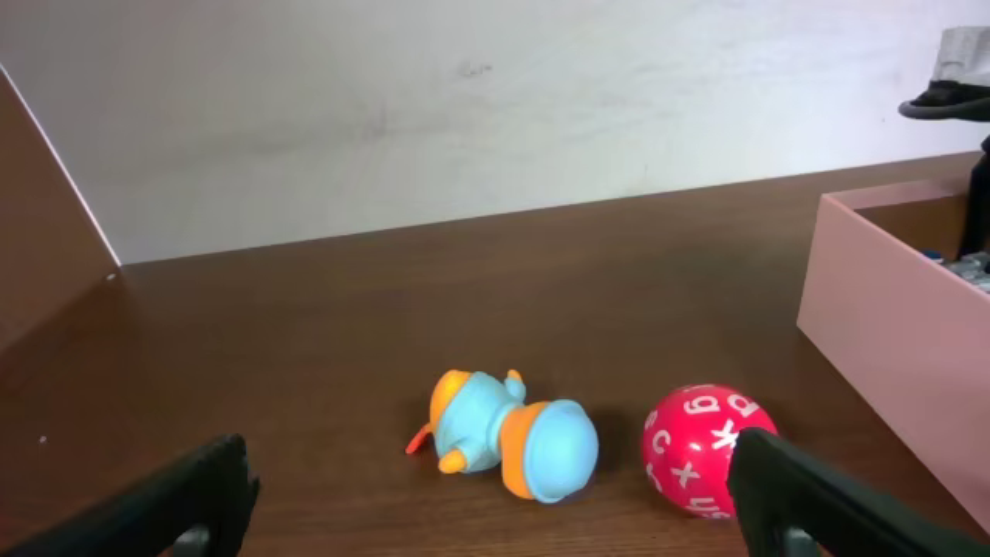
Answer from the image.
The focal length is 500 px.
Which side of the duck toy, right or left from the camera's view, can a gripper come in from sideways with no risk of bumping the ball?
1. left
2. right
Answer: 1
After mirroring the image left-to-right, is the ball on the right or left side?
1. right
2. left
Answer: 2
